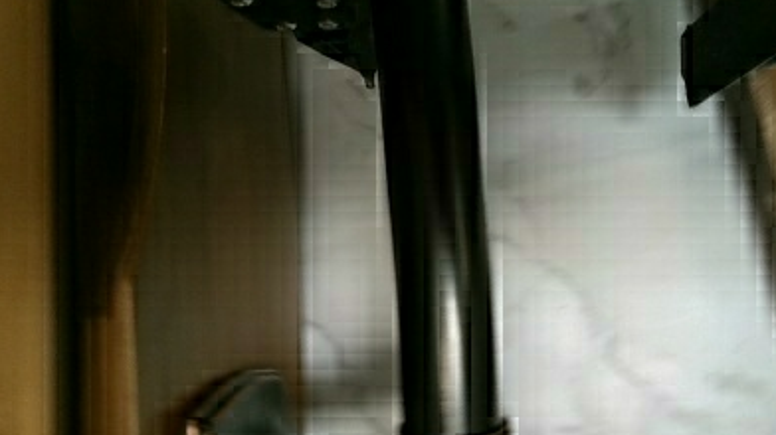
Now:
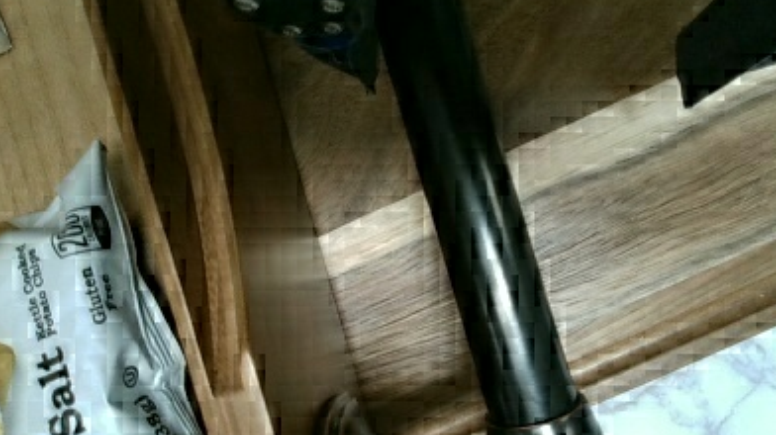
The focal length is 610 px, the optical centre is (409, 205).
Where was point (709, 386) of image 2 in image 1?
out of view
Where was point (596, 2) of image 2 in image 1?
out of view
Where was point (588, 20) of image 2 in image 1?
out of view
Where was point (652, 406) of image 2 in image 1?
out of view
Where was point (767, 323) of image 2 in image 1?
out of view
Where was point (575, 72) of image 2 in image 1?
out of view
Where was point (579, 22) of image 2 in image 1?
out of view
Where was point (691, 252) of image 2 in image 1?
out of view
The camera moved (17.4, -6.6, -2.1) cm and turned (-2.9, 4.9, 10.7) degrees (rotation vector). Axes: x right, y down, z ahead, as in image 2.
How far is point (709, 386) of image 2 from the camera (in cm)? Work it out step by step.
In image 1: out of view, so can't triangulate
Depth by eye ≈ 22.2 cm
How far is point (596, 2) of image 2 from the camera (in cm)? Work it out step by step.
In image 1: out of view, so can't triangulate
Depth by eye ≈ 20.7 cm
